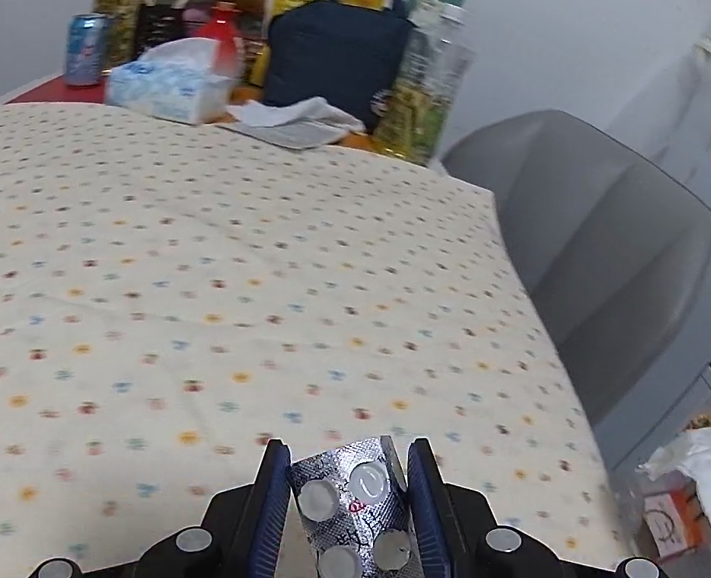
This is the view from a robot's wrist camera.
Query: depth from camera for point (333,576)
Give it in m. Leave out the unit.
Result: 0.10
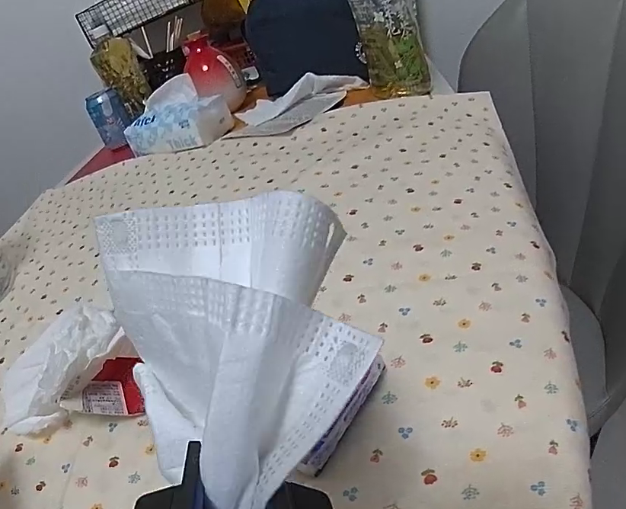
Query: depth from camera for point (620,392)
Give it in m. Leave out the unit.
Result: 0.50
